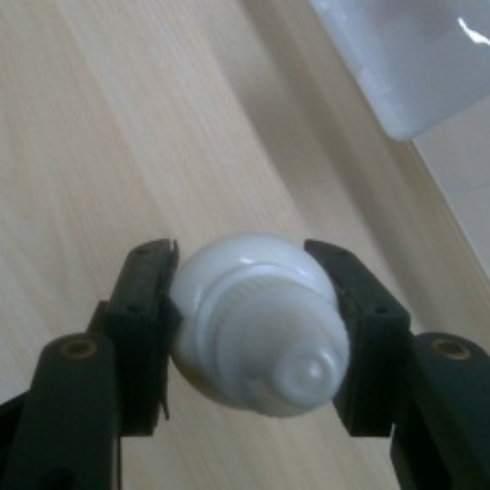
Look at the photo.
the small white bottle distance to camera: 67 mm.
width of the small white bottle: 28 mm.
